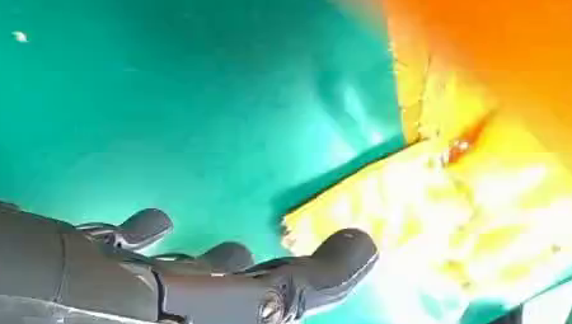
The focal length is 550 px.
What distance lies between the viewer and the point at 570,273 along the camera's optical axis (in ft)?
2.423

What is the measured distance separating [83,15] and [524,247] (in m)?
0.370

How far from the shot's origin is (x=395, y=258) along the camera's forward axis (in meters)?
0.516

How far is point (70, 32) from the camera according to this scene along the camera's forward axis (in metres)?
0.226

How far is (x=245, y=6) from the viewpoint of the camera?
256 mm

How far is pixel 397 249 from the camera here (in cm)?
50.2

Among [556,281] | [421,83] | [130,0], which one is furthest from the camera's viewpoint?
[556,281]

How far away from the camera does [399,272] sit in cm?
54.6

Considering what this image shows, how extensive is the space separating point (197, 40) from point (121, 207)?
0.119 m

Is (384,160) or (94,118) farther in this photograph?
(384,160)

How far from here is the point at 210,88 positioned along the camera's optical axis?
282mm

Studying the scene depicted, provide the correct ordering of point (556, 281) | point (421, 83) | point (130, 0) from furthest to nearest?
point (556, 281), point (421, 83), point (130, 0)

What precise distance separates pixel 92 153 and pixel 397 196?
0.232 meters

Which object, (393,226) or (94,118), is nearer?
(94,118)

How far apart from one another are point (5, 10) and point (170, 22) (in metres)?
0.070

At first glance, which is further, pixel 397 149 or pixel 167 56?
pixel 397 149

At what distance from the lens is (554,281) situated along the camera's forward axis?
2.433 ft

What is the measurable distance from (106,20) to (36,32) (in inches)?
1.16

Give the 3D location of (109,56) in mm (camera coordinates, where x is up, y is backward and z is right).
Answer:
(48, -243, -81)

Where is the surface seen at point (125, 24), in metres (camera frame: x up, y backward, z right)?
(0.061, -0.235, -0.071)

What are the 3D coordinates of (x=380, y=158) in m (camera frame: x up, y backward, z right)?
(0.003, -0.393, 0.065)

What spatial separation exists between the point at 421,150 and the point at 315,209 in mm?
85

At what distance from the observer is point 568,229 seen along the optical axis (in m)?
0.443
